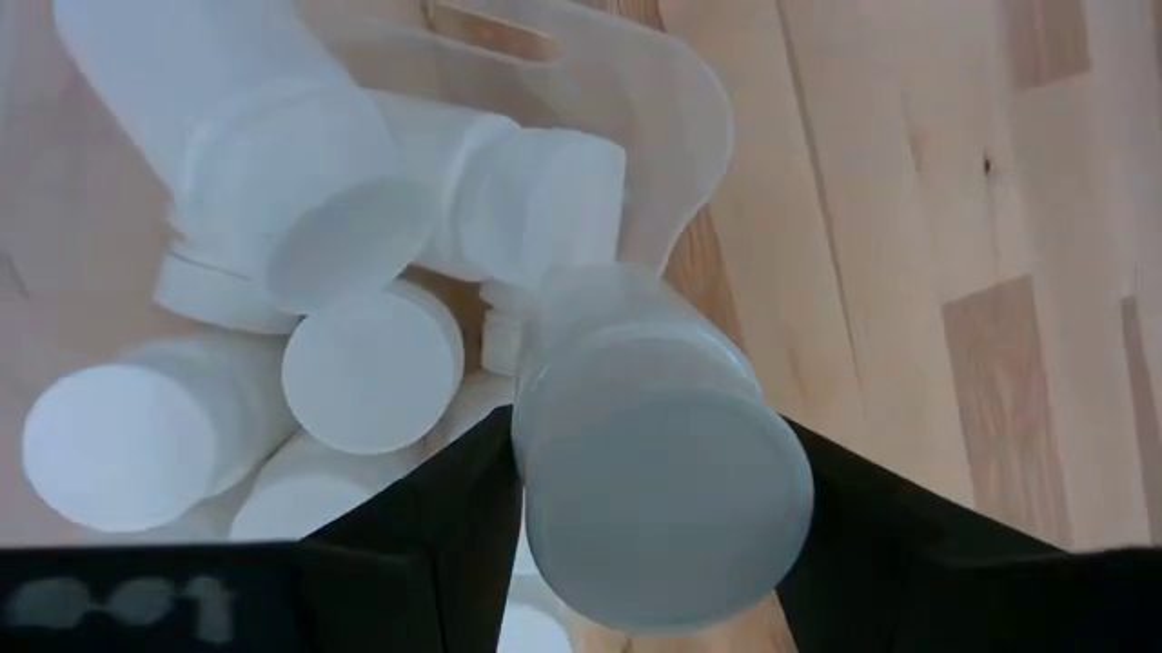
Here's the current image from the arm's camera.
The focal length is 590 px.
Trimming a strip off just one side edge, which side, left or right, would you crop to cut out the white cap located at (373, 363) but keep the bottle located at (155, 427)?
right
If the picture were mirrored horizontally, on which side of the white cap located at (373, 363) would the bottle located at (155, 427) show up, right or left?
right
